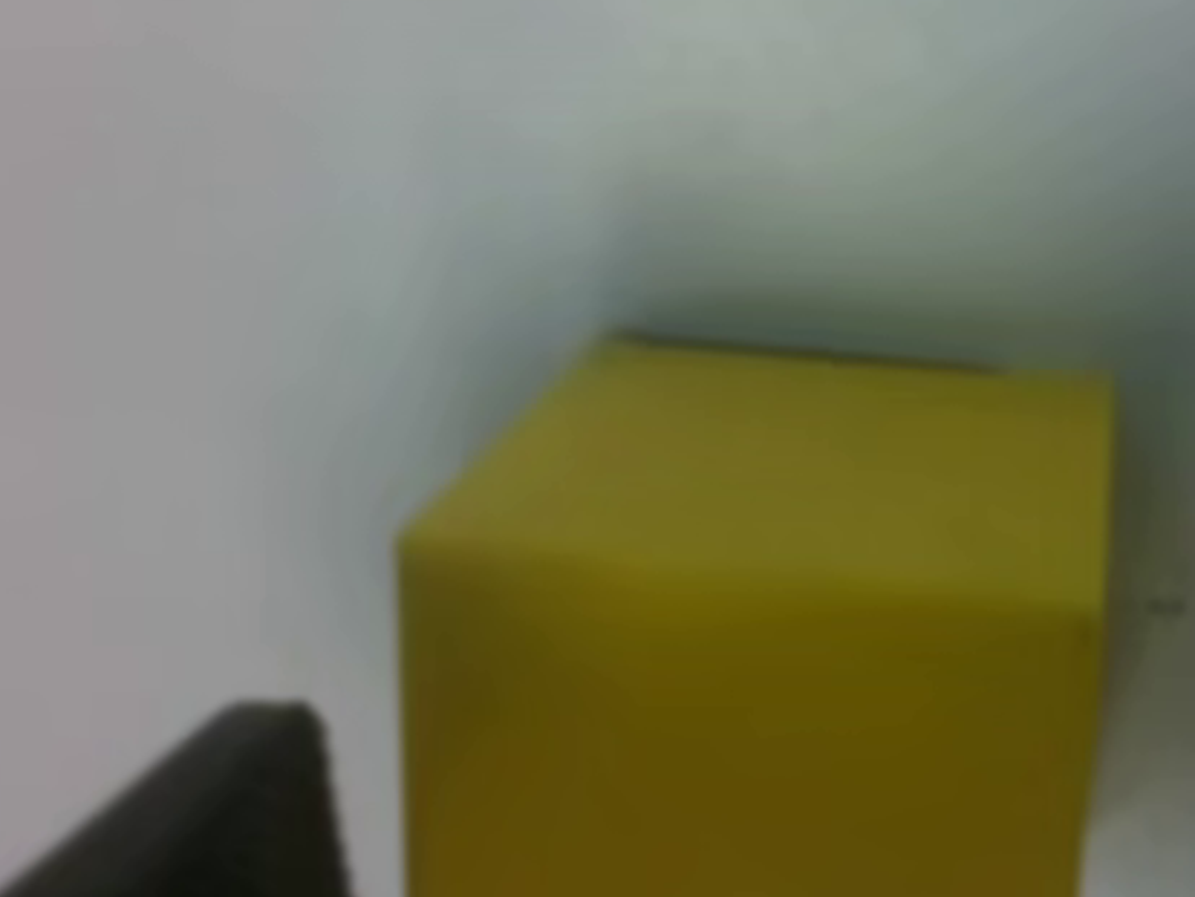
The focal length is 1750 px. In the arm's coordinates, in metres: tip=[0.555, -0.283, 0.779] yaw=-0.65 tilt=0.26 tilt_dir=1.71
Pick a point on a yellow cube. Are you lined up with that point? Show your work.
Yellow cube: pixel (777, 673)
Spot straight below the gripper: (873, 762)
Gap right in the image ~ -0.002 m
Gap up in the image ~ 0.016 m
Image right, in the arm's axes = (cos(yaw), sin(yaw)) = (cos(-0.65), sin(-0.65)) = (0.796, -0.605)
Image up, in the arm's axes = (-sin(yaw), cos(yaw)) = (0.605, 0.796)
Move = gap right * image right + gap up * image up = -0.002 * (0.796, -0.605) + 0.016 * (0.605, 0.796) = (0.008, 0.014) m
Goal = tip + move = (0.555, -0.283) + (0.008, 0.014) = (0.563, -0.269) m
Length of the move = sqrt(0.008**2 + 0.014**2) = 0.016 m
Lined up (within 0.02 m)? 0.016 < 0.02, so yes
